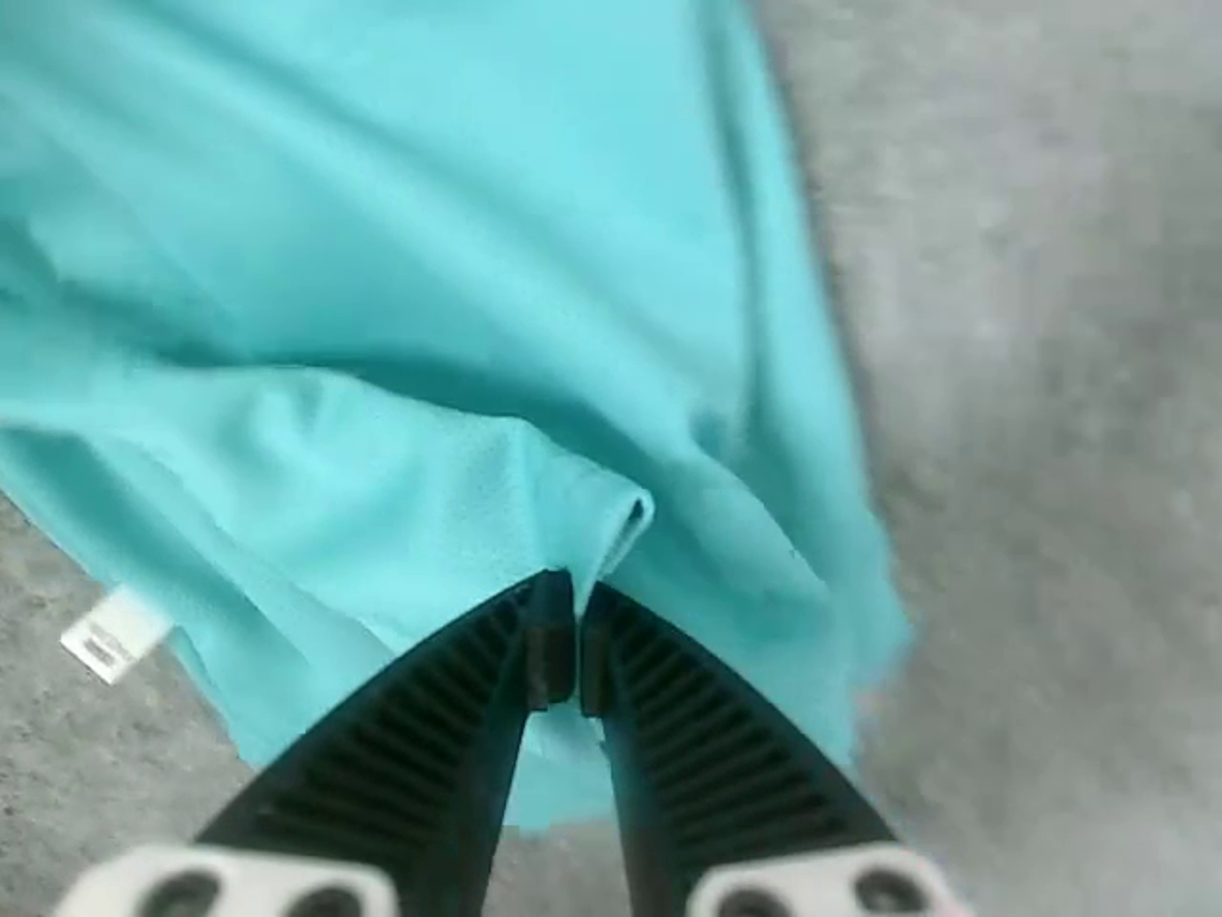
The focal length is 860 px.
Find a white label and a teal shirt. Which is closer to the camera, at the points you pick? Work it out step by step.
White label: at (105, 640), depth ≈ 19.4 cm
Teal shirt: at (382, 287), depth ≈ 15.1 cm
Comparison: 15.1 < 19.4
Answer: teal shirt
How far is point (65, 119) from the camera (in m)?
0.14
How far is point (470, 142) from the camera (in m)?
0.14
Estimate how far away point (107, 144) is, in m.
0.15
